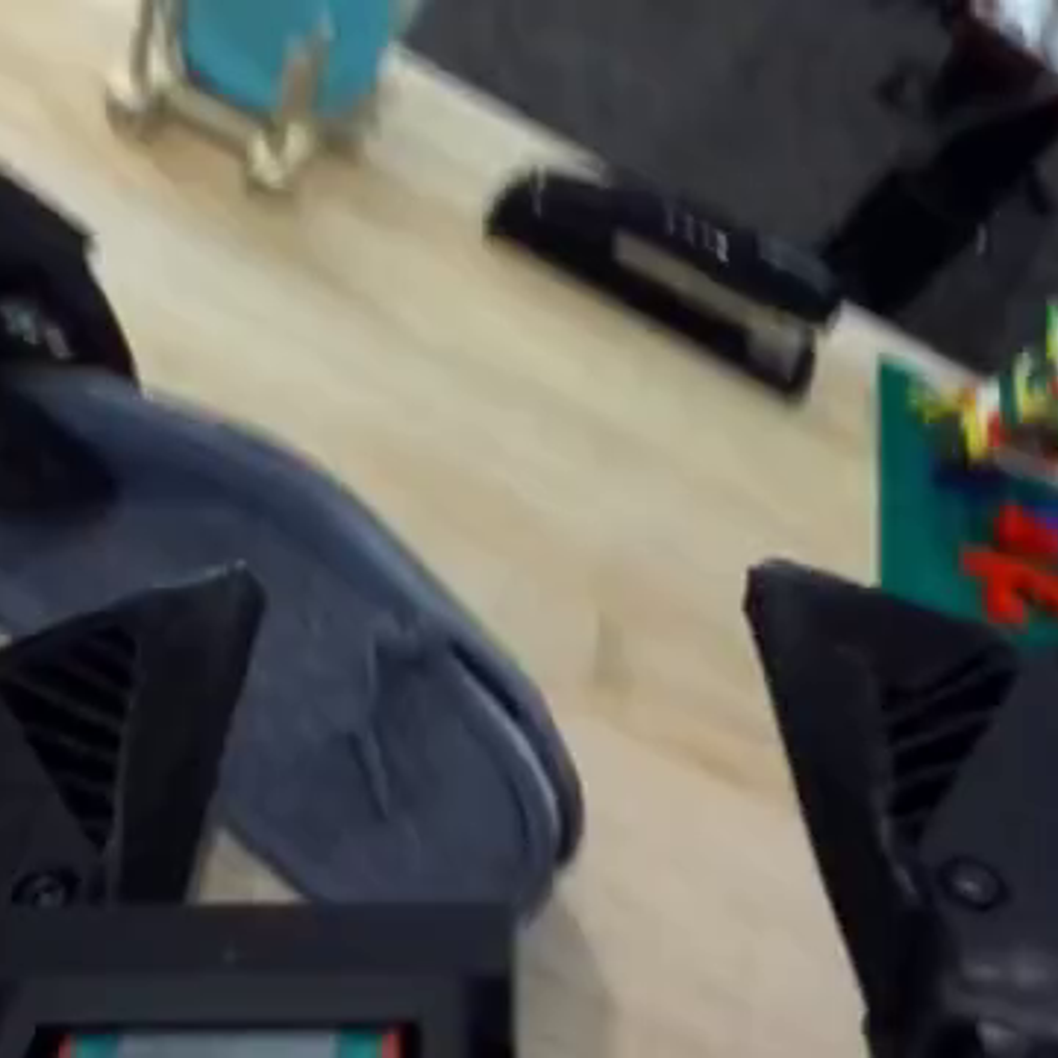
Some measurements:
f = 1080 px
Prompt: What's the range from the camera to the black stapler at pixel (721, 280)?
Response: 51cm

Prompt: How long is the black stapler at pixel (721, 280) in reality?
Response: 16cm

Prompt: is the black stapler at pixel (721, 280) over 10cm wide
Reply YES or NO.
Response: NO

